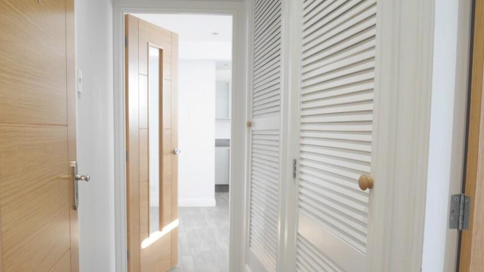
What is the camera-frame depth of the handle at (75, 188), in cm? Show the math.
Edge pixels: (73, 160), (77, 210)
Actual size across the view ≈ 15.8 cm
Size in the image = sqrt((77 - 73)^2 + (210 - 160)^2) = 50 px
Focal length ≈ 440 px
Distance = focal length * actual size / size in the image = 440 * 15.8 / 50 = 139.0 cm
